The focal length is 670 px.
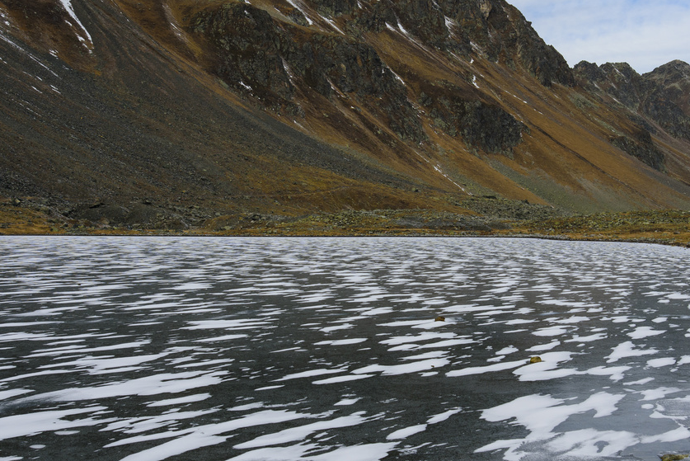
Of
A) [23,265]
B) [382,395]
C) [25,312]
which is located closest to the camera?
[382,395]

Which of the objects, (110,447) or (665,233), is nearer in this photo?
(110,447)

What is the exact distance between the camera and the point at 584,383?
9.91 meters

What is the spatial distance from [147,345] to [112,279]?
37.2 ft

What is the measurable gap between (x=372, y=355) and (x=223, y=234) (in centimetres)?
4656

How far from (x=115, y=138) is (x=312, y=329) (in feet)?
236

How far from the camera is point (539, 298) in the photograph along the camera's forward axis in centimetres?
1928

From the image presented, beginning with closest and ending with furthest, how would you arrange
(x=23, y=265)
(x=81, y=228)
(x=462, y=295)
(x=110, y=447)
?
(x=110, y=447), (x=462, y=295), (x=23, y=265), (x=81, y=228)

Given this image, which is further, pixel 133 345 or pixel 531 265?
pixel 531 265

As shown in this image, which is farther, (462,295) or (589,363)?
(462,295)

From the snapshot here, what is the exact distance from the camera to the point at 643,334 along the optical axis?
13683mm

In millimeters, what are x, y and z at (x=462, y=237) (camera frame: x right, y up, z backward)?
(11290, -758, -61828)

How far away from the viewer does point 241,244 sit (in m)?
44.8

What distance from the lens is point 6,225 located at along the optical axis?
52.7 metres

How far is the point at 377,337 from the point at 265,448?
244 inches

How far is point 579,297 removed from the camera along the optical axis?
769 inches

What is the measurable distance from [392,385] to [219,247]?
105 ft

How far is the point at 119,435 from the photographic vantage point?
8.02 m

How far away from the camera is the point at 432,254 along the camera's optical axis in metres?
38.1

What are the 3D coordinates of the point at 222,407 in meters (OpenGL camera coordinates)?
(-1.56, -2.35, -9.07)

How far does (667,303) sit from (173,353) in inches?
540

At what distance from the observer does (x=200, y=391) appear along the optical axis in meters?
9.83

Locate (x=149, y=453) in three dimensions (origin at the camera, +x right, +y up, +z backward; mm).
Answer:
(-2051, -2401, -7489)
